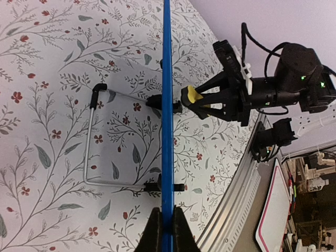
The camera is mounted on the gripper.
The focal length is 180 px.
### Tell me the along-axis distance from the gripper's tips to the eraser near <192, 95>. Give it in mm.
~236 millimeters

### Whether the eraser near <192, 95> is to the gripper's right.
Yes

